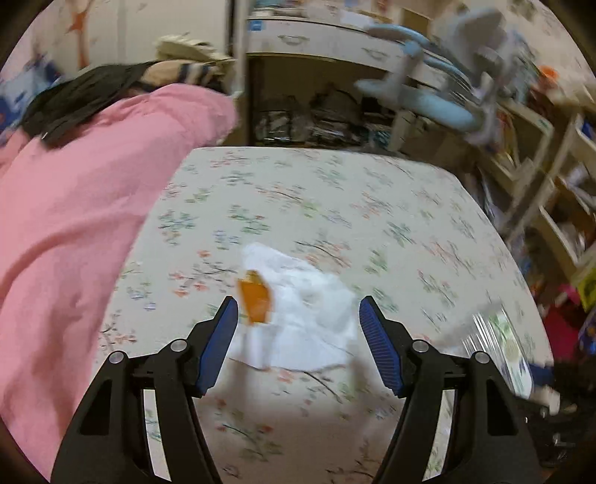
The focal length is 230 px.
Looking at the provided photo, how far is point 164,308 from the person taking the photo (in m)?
0.155

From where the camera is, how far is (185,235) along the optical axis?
0.209 meters

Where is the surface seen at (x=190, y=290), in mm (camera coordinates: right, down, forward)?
(-86, 40, 170)

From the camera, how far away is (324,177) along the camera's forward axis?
0.304m

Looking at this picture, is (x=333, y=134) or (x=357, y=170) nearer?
(x=357, y=170)

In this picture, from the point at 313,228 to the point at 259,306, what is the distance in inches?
4.09

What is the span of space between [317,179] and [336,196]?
41 mm

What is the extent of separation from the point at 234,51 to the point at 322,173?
907 mm

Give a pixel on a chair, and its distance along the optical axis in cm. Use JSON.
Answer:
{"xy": [428, 101], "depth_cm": 46.5}

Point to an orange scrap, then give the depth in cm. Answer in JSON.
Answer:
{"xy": [254, 300], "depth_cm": 16.5}

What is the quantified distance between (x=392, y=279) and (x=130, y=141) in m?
0.415

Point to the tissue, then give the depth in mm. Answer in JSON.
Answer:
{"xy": [298, 328], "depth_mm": 159}

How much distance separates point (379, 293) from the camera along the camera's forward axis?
188 mm

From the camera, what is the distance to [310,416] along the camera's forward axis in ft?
0.381

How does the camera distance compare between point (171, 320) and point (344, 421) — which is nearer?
point (344, 421)

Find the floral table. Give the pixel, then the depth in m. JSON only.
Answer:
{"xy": [335, 209], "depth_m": 0.260}

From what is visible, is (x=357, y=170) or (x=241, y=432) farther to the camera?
(x=357, y=170)

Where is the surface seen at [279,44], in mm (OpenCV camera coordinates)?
(-78, -894, 752)

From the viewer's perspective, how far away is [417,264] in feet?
0.704

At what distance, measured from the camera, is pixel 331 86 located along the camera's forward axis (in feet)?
4.261

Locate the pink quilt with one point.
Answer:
[92, 209]

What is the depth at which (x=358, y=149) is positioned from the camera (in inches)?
53.42
